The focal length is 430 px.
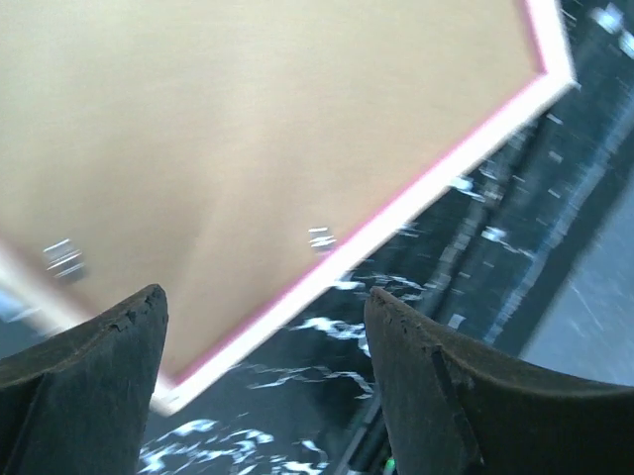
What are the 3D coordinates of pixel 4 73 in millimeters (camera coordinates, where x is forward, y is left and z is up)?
(172, 136, 72)

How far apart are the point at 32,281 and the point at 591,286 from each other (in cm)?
46.6

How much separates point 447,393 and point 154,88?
187 mm

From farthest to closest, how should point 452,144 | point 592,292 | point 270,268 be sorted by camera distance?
point 592,292, point 452,144, point 270,268

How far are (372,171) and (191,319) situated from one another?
0.464 feet

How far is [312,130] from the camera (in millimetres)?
241

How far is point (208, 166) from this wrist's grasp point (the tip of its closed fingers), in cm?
10.2

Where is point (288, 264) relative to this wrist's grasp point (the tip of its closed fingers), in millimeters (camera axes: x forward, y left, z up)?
(117, -1, 2)

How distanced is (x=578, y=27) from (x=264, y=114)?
0.773 feet

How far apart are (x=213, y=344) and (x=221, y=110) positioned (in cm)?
14.2

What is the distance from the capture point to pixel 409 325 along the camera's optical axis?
0.106m

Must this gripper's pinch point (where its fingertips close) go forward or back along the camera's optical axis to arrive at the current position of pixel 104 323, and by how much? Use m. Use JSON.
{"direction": "back", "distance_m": 0.048}

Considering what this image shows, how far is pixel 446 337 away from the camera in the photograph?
0.327 feet

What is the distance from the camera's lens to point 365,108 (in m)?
0.250

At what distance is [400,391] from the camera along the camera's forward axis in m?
0.108

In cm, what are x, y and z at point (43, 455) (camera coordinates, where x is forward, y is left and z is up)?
(6.3, 4.4, -3.5)

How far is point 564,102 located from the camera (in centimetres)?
33.1

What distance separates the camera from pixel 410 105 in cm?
26.3

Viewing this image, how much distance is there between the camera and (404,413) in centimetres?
10.5

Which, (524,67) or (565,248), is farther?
(565,248)

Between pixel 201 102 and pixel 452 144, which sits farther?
pixel 452 144

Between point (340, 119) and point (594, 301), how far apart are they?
350mm

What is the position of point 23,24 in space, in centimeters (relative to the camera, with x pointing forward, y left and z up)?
(17.0, 12.6, 9.2)

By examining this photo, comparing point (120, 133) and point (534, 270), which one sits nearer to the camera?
point (120, 133)

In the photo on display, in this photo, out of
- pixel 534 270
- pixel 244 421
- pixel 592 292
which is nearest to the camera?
pixel 244 421

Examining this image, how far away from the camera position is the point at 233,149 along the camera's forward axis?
22.6 cm

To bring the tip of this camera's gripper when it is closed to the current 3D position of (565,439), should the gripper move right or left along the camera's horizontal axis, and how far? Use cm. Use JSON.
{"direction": "right", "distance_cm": 4.8}
